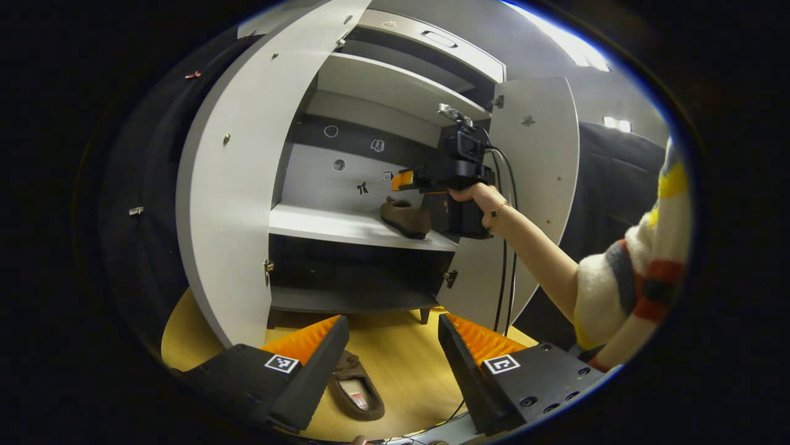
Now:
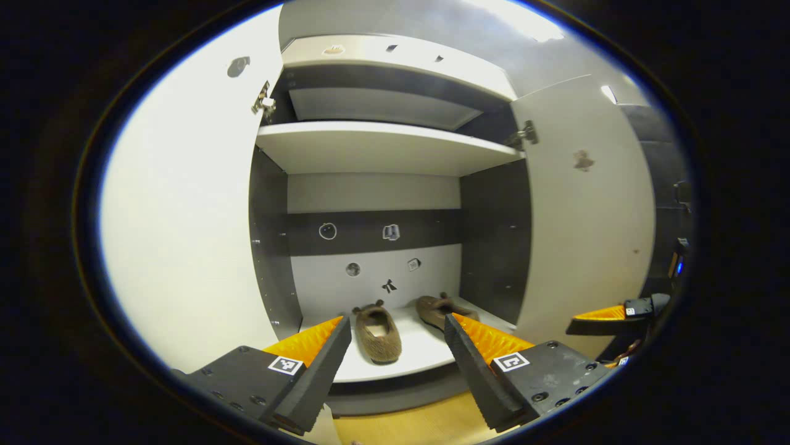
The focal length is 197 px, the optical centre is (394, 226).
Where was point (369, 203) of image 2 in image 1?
[369, 122]
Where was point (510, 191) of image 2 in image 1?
[475, 137]
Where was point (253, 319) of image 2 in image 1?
[284, 132]
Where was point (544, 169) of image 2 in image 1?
[500, 123]
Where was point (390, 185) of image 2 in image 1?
[389, 115]
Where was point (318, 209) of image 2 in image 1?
[330, 116]
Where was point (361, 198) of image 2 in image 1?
[365, 117]
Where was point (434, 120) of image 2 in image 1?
[439, 83]
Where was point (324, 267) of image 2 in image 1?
[317, 157]
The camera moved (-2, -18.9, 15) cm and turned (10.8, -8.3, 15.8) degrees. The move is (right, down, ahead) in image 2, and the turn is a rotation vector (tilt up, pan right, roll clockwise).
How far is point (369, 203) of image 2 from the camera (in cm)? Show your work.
Same point in image 1: (369, 122)
Lens distortion: too large to triangulate
Depth by eye ≈ 50.7 cm
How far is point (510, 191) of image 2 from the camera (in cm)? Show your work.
Same point in image 1: (475, 137)
Lens distortion: too large to triangulate
Depth by eye ≈ 39.2 cm
